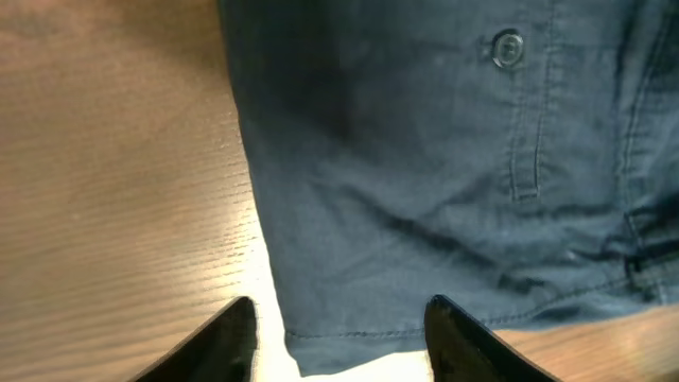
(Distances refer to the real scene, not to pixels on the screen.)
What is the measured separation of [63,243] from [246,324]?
151 mm

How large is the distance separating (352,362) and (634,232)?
0.682 ft

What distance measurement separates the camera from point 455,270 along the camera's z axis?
213 mm

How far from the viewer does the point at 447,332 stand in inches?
2.93

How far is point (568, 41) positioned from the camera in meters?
0.180

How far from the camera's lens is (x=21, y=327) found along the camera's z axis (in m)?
0.187

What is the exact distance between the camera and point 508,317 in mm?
234

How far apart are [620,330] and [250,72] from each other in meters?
0.330

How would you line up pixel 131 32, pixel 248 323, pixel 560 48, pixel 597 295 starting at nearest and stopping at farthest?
pixel 248 323 → pixel 131 32 → pixel 560 48 → pixel 597 295

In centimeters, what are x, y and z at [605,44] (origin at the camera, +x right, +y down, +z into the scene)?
(14.3, -8.0, 18.5)

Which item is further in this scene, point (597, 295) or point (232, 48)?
point (597, 295)

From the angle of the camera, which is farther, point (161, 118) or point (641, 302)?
point (641, 302)

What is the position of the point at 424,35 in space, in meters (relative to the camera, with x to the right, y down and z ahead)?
(0.040, -0.076, 0.166)

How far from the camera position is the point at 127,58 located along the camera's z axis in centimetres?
15.6

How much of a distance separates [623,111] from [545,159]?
5.4 centimetres

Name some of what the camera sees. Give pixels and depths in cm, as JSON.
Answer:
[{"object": "button", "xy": [509, 48], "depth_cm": 17.5}]

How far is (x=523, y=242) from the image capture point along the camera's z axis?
0.709 ft

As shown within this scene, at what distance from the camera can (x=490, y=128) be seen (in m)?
0.187
